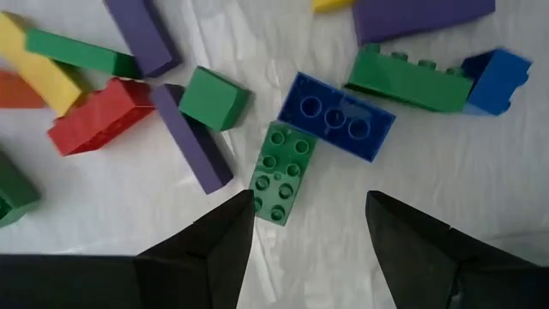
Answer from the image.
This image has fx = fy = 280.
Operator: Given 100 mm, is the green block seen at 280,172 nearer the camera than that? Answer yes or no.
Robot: no
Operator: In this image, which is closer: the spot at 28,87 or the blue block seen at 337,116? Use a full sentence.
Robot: Between the spot at 28,87 and the blue block seen at 337,116, the one closer to the camera is the blue block seen at 337,116.
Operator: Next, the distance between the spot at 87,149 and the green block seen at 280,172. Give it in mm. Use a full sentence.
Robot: A string stretched from the spot at 87,149 to the green block seen at 280,172 would measure 138 mm.
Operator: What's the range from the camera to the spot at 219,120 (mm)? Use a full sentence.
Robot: In this image, the depth of the spot at 219,120 is roughly 167 mm.
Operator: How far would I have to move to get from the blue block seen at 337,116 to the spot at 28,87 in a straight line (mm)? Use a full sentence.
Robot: In the real scene, the blue block seen at 337,116 and the spot at 28,87 are separated by 217 mm, point to point.
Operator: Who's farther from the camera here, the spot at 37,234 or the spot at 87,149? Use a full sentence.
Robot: Comparing the spot at 37,234 with the spot at 87,149, the object at greater depth is the spot at 37,234.
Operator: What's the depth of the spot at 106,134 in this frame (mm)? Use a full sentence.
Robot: The z-distance from the camera to the spot at 106,134 is 191 mm.
